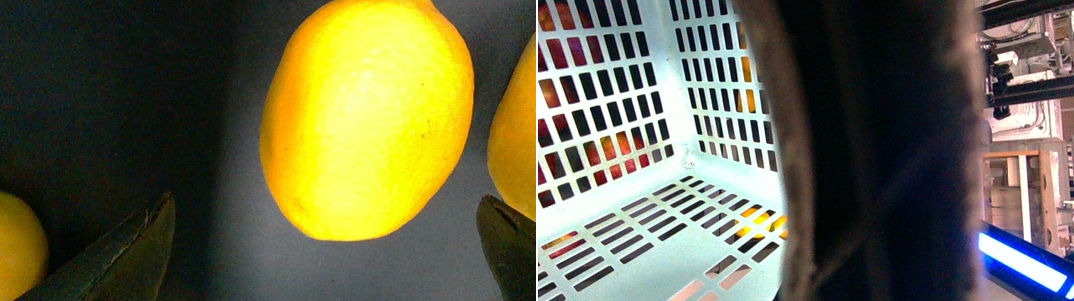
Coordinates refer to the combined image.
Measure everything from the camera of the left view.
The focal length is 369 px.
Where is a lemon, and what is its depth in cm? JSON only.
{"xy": [369, 110], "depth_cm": 9.2}
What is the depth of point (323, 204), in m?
0.102
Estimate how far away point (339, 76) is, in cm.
9.4
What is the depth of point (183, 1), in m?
0.161
